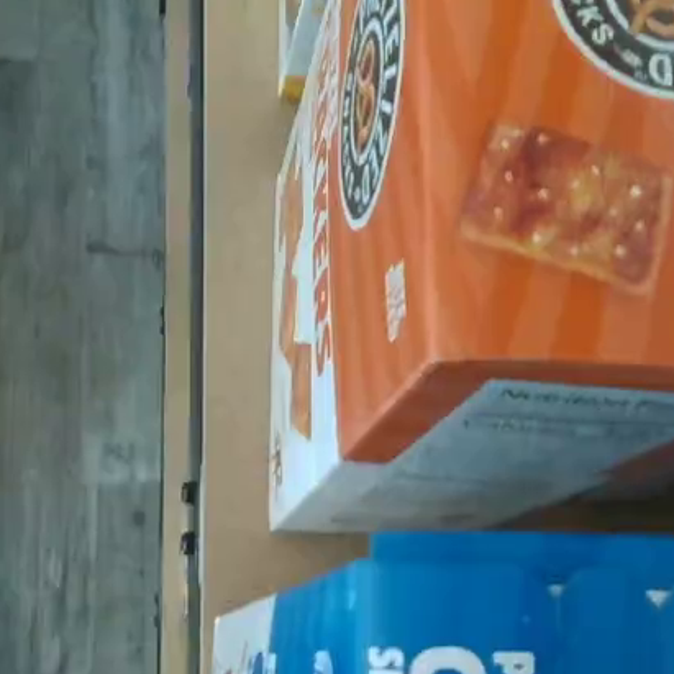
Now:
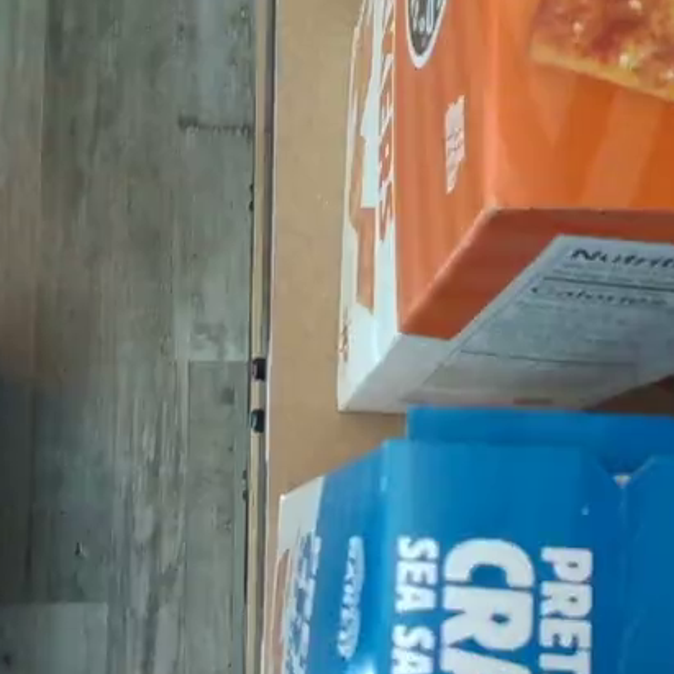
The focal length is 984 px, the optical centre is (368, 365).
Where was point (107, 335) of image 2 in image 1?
[13, 460]
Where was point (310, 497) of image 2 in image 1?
[258, 617]
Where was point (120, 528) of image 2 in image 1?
[24, 662]
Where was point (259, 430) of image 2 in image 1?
[189, 553]
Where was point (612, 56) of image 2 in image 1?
[527, 235]
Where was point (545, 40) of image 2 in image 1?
[471, 221]
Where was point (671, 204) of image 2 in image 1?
[581, 355]
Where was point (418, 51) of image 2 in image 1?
[355, 216]
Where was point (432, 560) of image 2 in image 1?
[398, 667]
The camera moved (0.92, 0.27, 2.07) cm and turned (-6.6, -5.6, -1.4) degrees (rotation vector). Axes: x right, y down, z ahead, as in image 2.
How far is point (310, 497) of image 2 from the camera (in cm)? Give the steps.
Match in image 1: (258, 617)
Lens distortion: small
Without the rotation = (258, 617) rotated by (6.6, 5.6, 1.4) degrees = (352, 496)
Shift in x = 352 - 310 = 42 px
Pixels from centre = 352 - 368 = -16 px
Depth = (focal length * move right - pixels from centre * move ahead) / shift = (984 * 0.92 - (-16) * 2.07) / 42 = (905.28 - (-33.12)) / 42 = 938.4 / 42 = 22.3 cm
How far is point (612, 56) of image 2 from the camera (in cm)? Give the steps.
Match in image 1: (527, 235)
Lens distortion: small
Without the rotation = (527, 235) rotated by (6.6, 5.6, 1.4) degrees = (637, 119)
Shift in y = 119 - 56 = 63 px
Pixels from centre = 119 - 365 = -246 px
Depth = (focal length * move down - pixels from centre * move ahead) / shift = (984 * 0.27 - (-246) * 2.07) / 63 = (265.68 - (-509.22)) / 63 = 774.9 / 63 = 12.3 cm
